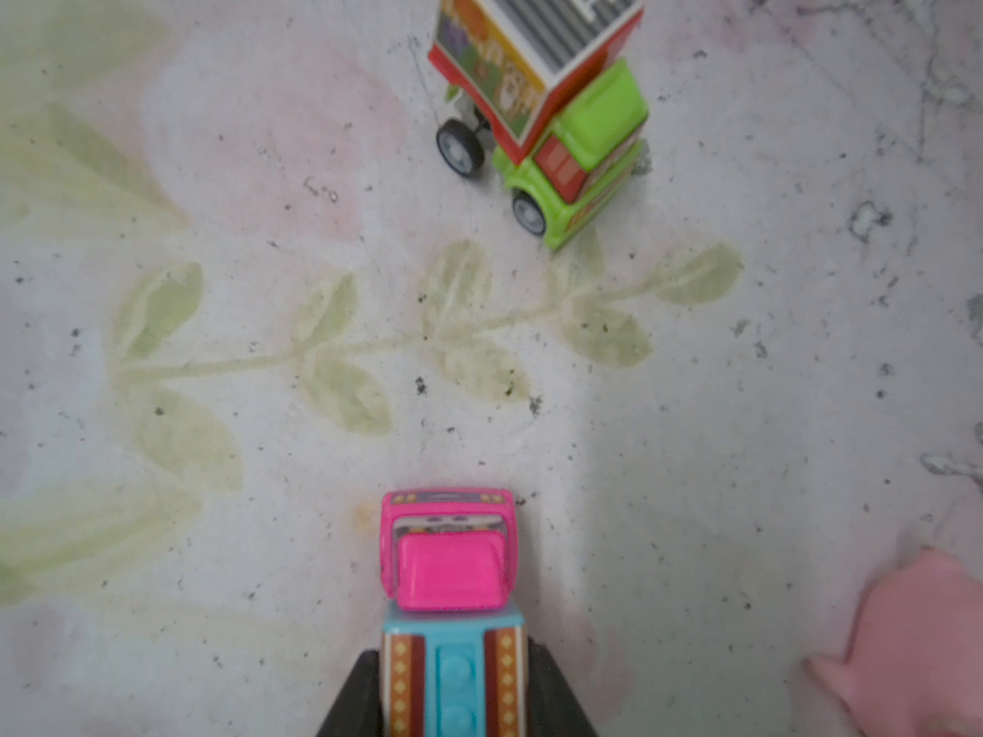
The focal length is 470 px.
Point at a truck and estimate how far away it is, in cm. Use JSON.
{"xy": [544, 88], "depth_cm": 8.5}
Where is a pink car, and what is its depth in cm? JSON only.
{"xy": [447, 531], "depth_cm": 9.5}
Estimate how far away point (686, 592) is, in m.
0.115
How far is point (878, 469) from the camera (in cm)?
12.1
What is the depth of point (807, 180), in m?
0.127
